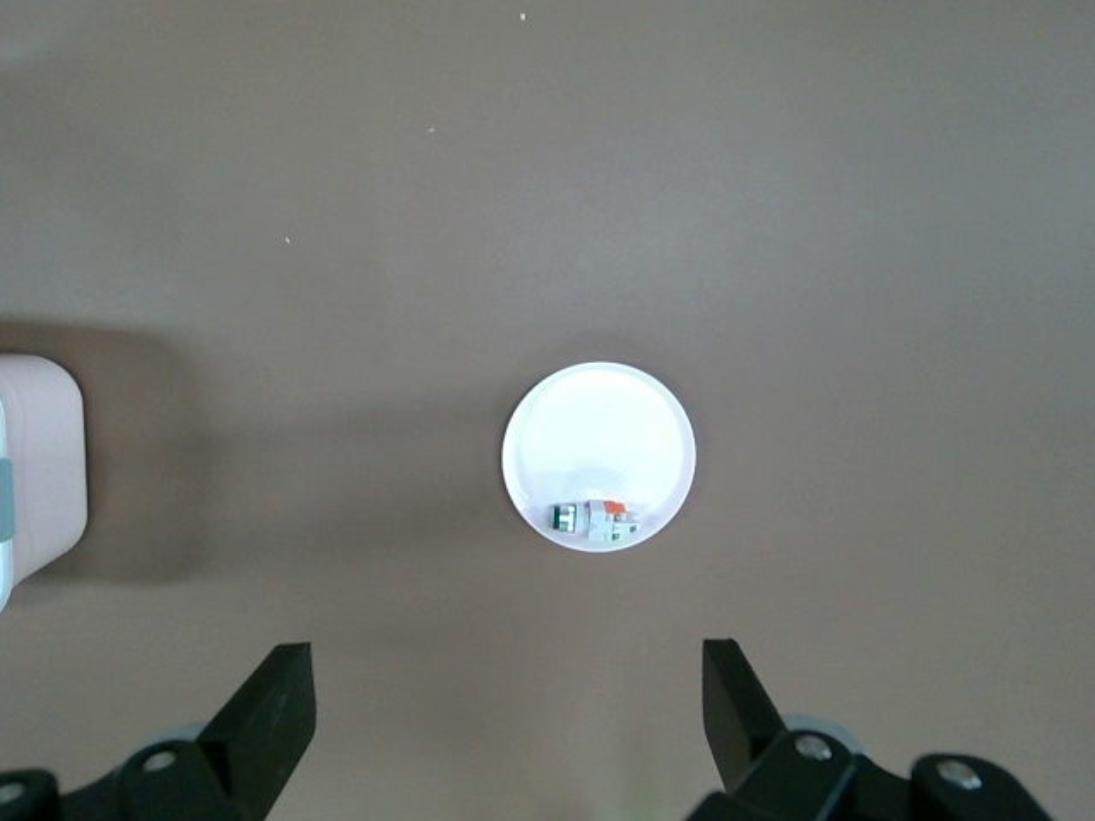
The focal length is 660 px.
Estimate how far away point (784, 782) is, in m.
0.096
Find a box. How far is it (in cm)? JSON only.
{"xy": [33, 462], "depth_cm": 53.7}
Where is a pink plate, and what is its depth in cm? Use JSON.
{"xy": [601, 430], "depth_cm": 64.5}
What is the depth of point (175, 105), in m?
0.594
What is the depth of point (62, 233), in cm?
60.9
